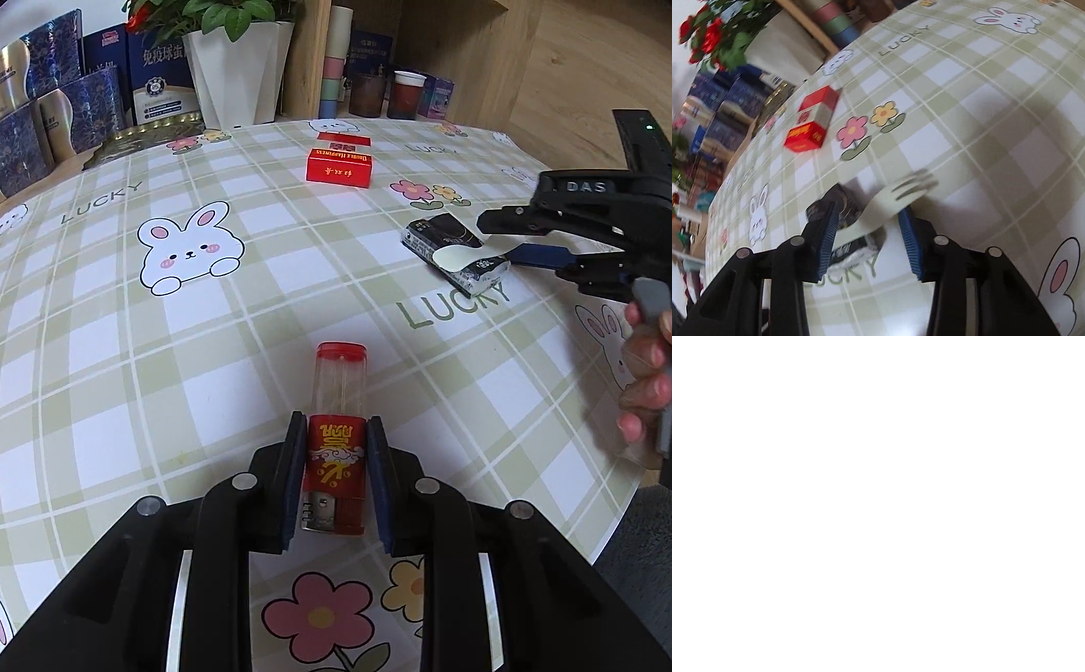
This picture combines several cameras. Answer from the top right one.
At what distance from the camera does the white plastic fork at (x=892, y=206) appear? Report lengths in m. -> I'd say 0.121 meters.
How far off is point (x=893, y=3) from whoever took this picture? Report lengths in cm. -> That's 34.4 centimeters.
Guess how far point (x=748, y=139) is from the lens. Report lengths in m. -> That's 0.542 meters.
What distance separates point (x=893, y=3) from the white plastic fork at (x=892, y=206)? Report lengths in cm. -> Around 50.6 centimeters, point to point.
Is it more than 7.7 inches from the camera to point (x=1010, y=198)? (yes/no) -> No
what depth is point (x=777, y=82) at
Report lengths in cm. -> 57.6 centimeters from the camera.
